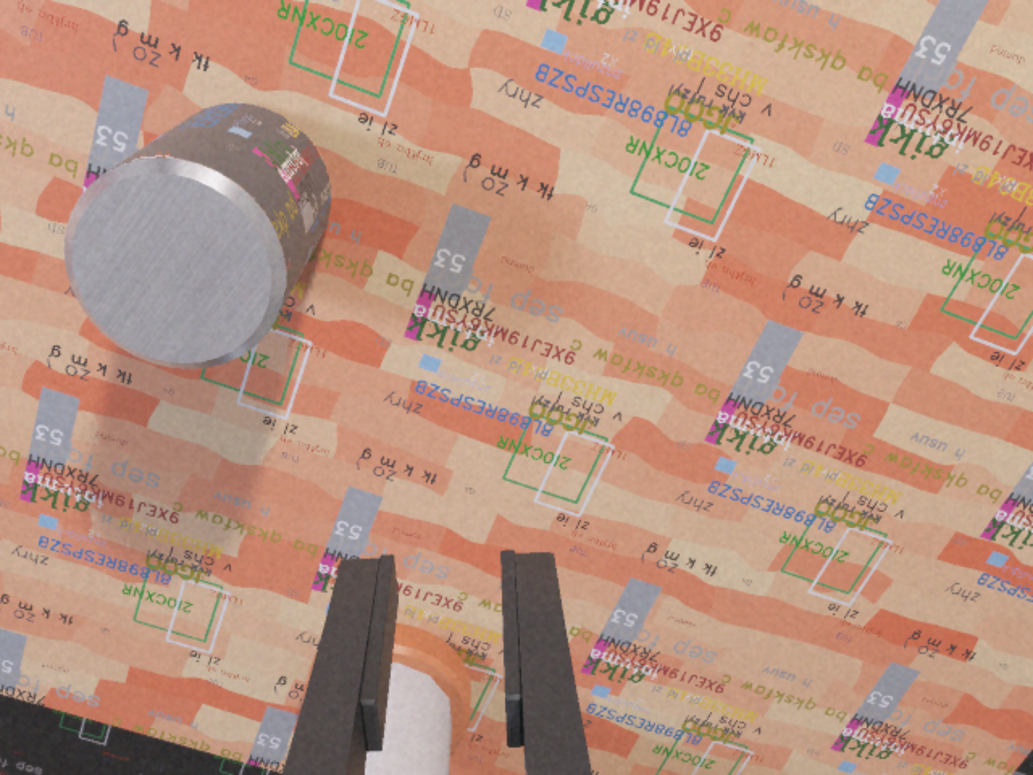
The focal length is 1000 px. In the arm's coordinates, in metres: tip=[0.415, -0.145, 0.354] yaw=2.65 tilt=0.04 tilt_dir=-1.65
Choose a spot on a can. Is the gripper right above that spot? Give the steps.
Can: at (199, 236)
Spot straight below the gripper: (478, 183)
Error right in the picture ≈ -0.088 m
Error up in the picture ≈ 0.013 m (measured parallel to the ground, though from here the point appears below the landing spot)
Picture right, in the arm's axes = (cos(yaw), sin(yaw)) = (cos(2.65), sin(2.65)) = (-0.882, 0.472)
Picture up, in the arm's axes = (-sin(yaw), cos(yaw)) = (-0.472, -0.882)
Move = error right * picture right + error up * picture up = -0.088 * (-0.882, 0.472) + 0.013 * (-0.472, -0.882) = (0.071, -0.053) m
New position = tip + move = (0.415, -0.145) + (0.071, -0.053) = (0.486, -0.198) m
Length of the move = sqrt(0.071^2 + (-0.053)^2) = 0.089 m
Lined up (within 0.02 m)? 0.089 >= 0.02, so no
